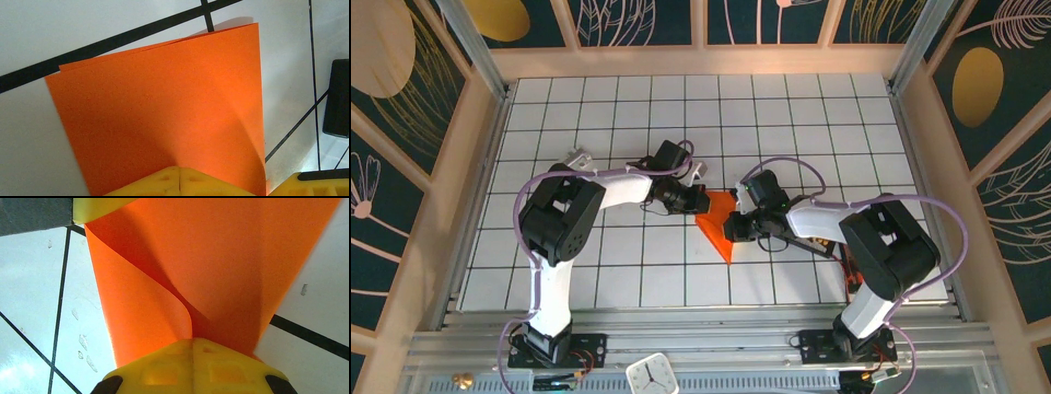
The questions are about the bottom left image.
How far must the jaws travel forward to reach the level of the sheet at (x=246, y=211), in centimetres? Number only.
1.1

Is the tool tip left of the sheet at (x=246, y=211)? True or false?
True.

